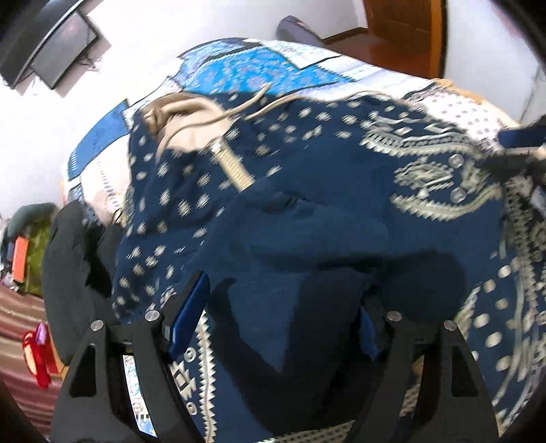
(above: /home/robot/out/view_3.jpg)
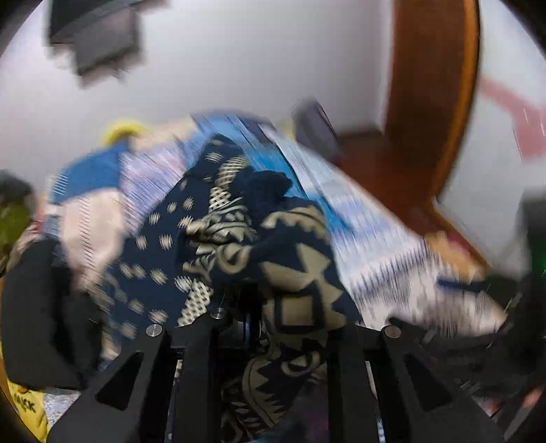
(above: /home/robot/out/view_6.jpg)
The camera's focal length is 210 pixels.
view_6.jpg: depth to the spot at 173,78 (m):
0.892
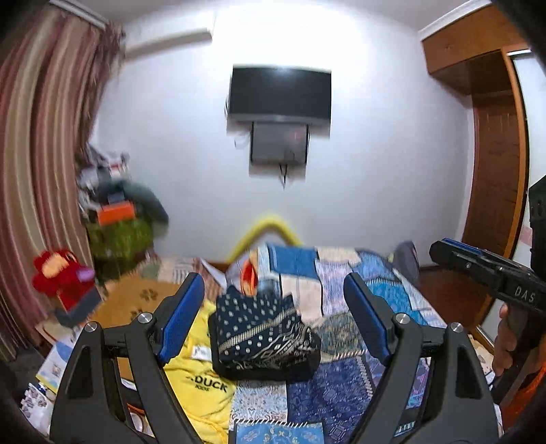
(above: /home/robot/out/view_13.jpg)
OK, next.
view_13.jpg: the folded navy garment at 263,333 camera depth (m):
0.392
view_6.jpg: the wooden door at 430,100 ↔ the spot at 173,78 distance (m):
1.802
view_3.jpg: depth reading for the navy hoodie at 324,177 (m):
0.153
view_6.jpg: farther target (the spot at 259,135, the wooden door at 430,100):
wooden door at 430,100
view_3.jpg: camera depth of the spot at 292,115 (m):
0.198
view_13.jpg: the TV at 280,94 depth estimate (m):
1.286
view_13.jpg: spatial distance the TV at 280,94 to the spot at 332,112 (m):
0.413
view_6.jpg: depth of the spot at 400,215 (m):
1.022
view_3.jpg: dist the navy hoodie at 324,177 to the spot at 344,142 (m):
0.051
